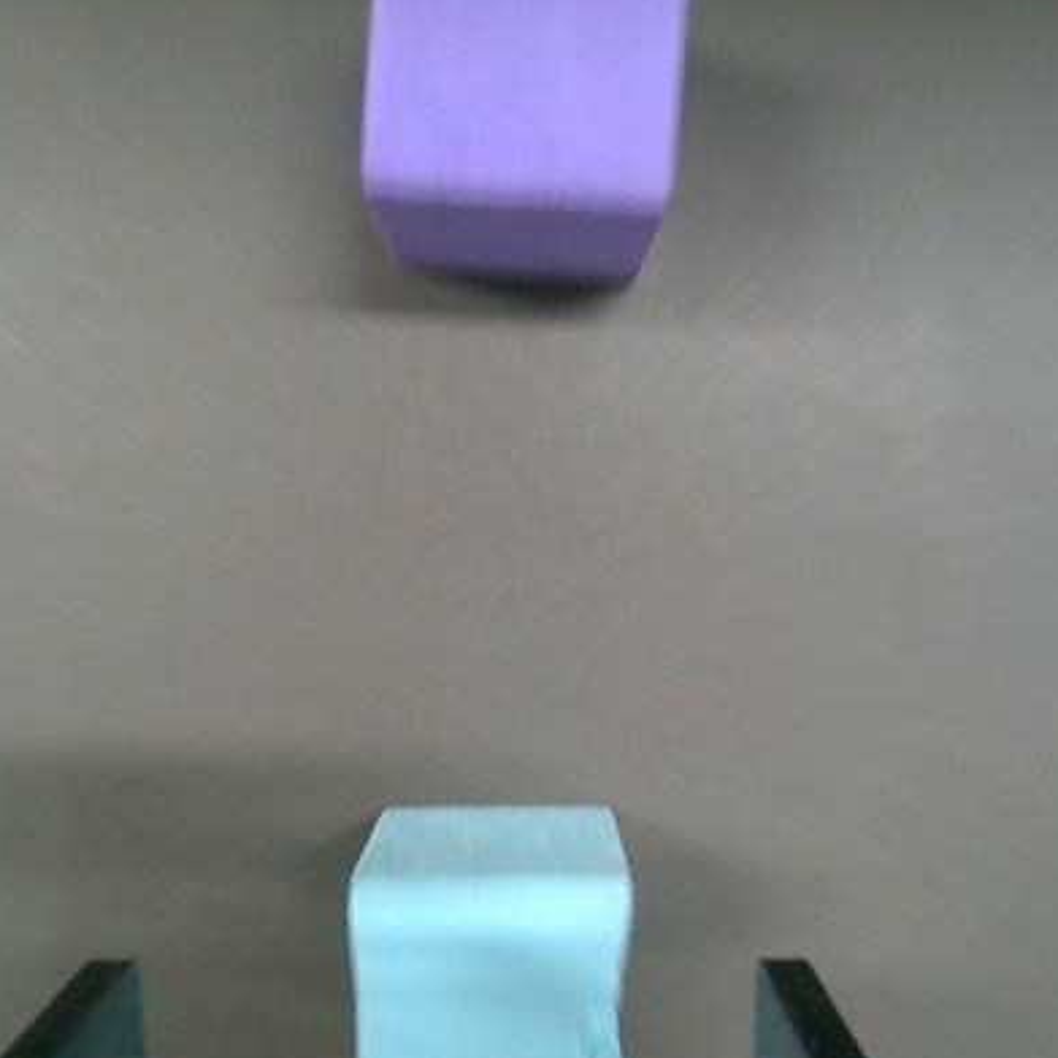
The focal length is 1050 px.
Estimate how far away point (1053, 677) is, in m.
0.273
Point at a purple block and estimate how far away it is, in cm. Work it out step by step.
Pixel: (523, 115)
Endpoints: (365, 113), (678, 133)
Size in pixels = √((678 − 365)² + (133 − 113)²) = 314 px
Actual size ≈ 6.3 cm
Distance from the camera = focal length × actual size ÷ size in pixels = 1050 × 6.3 ÷ 314 = 21.1 cm
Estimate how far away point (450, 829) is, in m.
0.248
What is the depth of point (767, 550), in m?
0.271
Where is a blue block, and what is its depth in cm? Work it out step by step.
Pixel: (491, 1016)
Endpoints: (353, 991), (620, 991)
Size in pixels = 620 − 353 = 267 px
Actual size ≈ 4.9 cm
Distance from the camera = focal length × actual size ÷ size in pixels = 1050 × 4.9 ÷ 267 = 19.3 cm
